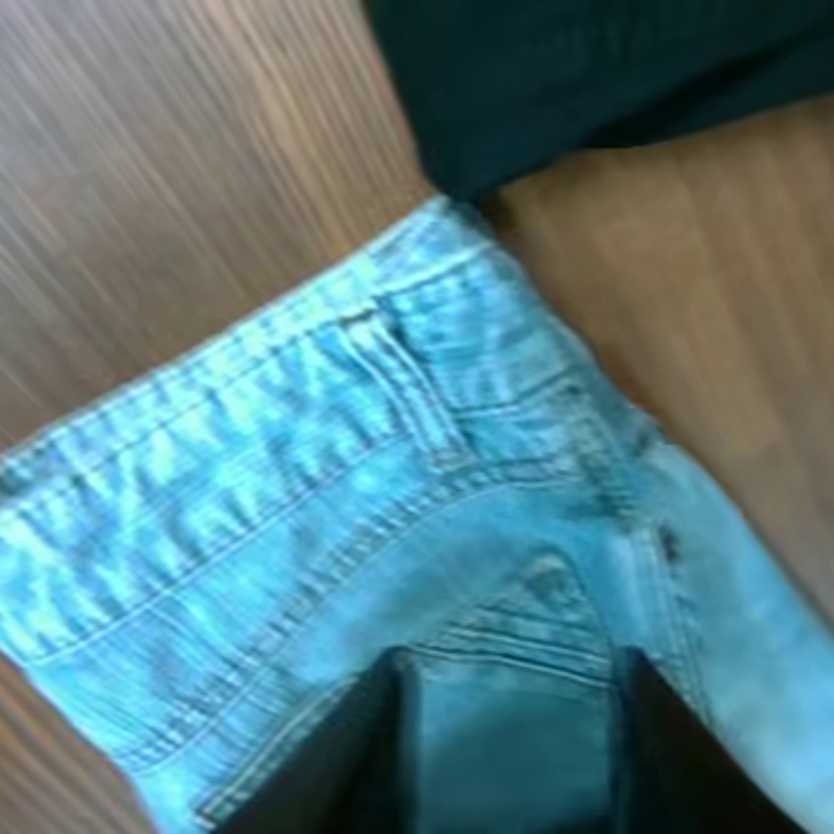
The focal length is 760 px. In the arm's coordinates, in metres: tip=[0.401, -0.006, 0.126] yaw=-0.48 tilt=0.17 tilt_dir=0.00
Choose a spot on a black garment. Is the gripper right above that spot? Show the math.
Black garment: at (536, 79)
Spot straight below the gripper: (446, 361)
Error right in the image ≈ 0.017 m
Error up in the image ≈ 0.074 m
Image right, in the arm's axes = (cos(yaw), sin(yaw)) = (cos(-0.48), sin(-0.48)) = (0.887, -0.462)
Image up, in the arm's axes = (-sin(yaw), cos(yaw)) = (0.462, 0.887)
Move = error right · image right + error up · image up = 0.017 · (0.887, -0.462) + 0.074 · (0.462, 0.887) = (0.049, 0.058) m
New position = tip + move = (0.401, -0.006) + (0.049, 0.058) = (0.450, 0.052) m
Distance to move = √(0.049² + 0.058²) = 0.076 m
Lined up (within 0.02 m)? 0.076 ≥ 0.02, so no
